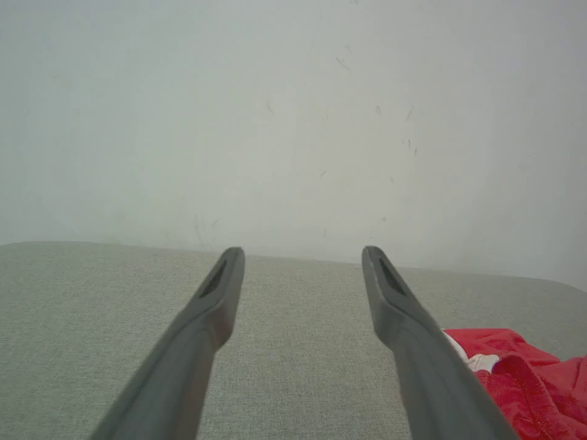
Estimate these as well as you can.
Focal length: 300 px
**Compute the depth of the spot at column 515, row 59 in camera coordinates. Report lengths in inches.**
21.0 inches.

**Compute the depth of the spot at column 346, row 65 in camera coordinates. Report lengths in inches.**
20.4 inches.

**Compute the depth of the spot at column 2, row 392 in camera coordinates. Report lengths in inches.**
9.1 inches.

**Compute the depth of the spot at column 178, row 283 in camera coordinates. Report lengths in inches.**
15.1 inches.

**Compute the depth of the spot at column 322, row 74 in camera coordinates. Report lengths in inches.**
20.5 inches.

